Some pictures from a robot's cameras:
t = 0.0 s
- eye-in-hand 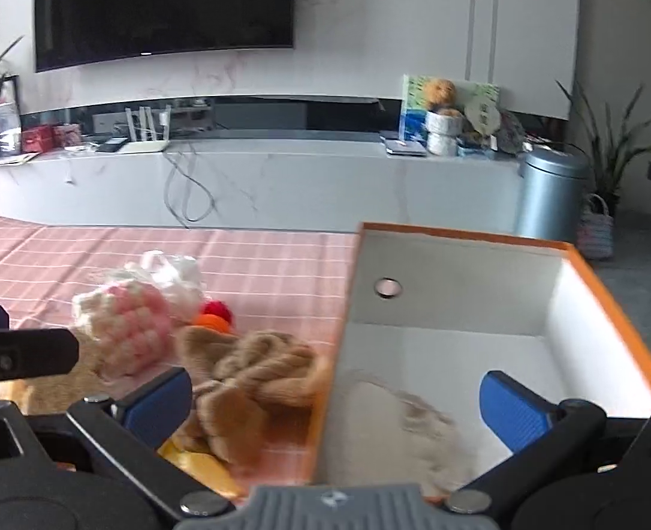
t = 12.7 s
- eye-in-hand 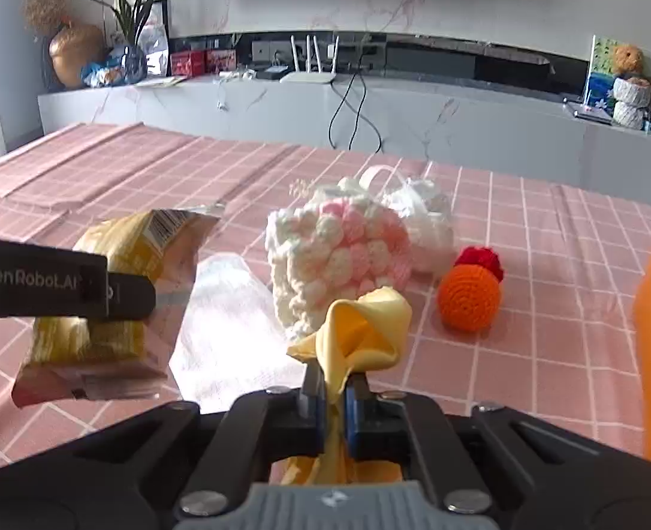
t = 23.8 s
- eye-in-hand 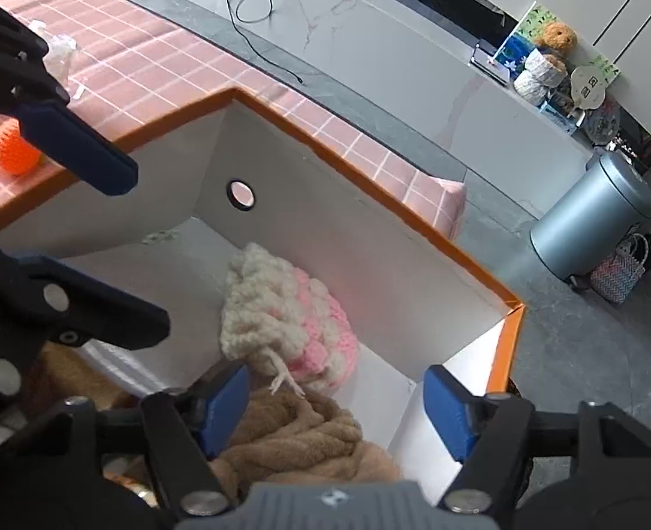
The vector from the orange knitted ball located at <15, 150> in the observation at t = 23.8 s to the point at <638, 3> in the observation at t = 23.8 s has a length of 1.7 m.
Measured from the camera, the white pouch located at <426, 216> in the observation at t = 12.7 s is 0.3 m away.
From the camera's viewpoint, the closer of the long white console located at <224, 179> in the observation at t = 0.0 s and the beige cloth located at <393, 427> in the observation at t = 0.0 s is the beige cloth.
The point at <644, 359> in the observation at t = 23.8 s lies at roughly 1.3 m from the camera.
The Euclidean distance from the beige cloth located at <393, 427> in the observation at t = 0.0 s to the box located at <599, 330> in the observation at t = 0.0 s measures 0.2 m.
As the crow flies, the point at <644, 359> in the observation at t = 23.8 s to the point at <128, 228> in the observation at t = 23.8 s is 1.7 m.
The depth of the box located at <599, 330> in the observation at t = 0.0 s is 0.3 m.
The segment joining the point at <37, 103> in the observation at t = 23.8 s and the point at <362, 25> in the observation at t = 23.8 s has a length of 1.4 m.
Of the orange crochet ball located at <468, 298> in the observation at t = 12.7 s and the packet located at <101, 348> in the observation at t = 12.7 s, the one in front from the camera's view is the packet.
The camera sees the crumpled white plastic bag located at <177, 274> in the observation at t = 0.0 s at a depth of 0.5 m.
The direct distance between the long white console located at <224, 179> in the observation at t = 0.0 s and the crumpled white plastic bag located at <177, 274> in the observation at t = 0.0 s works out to 1.3 m.
